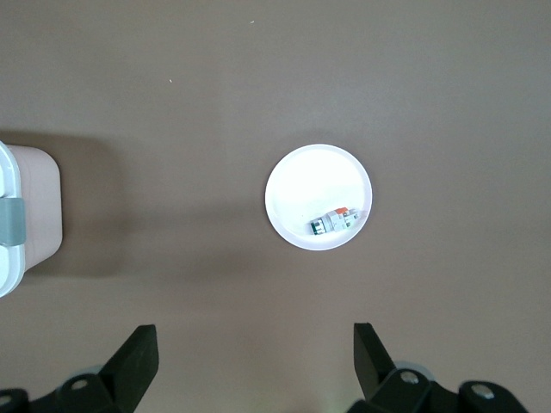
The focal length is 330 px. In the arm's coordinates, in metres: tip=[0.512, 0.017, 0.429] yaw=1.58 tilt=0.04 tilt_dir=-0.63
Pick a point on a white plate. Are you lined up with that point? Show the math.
White plate: at (318, 180)
Going straight down, the gripper lands at: (274, 206)
Gap right in the picture ≈ 0.078 m
Gap up in the picture ≈ 0.045 m
Picture right, in the arm's axes = (cos(yaw), sin(yaw)) = (cos(1.58), sin(1.58)) = (-0.009, 1.000)
Picture up, in the arm's axes = (-sin(yaw), cos(yaw)) = (-1.000, -0.009)
Move = gap right × picture right + gap up × picture up = 0.078 × (-0.009, 1.000) + 0.045 × (-1.000, -0.009) = (-0.046, 0.078) m
Target = tip + move = (0.512, 0.017) + (-0.046, 0.078) = (0.466, 0.095) m
Distance to move = √((-0.046)² + 0.078²) = 0.091 m
Lined up (within 0.02 m)? 0.091 ≥ 0.02, so no
